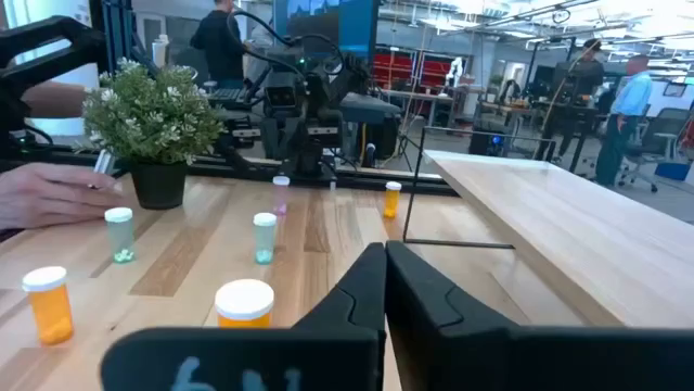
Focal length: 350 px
From the camera's angle, does the white cap seen at (244, 299) head right if it's pushed away from the small orange bottle seen at (45, 280)?
Answer: Yes.
From the camera's view, which side of the white cap seen at (244, 299) faces away from the small orange bottle seen at (45, 280), left or right, so a sideways reach there won't hit the small orange bottle seen at (45, 280)?
Answer: Right.
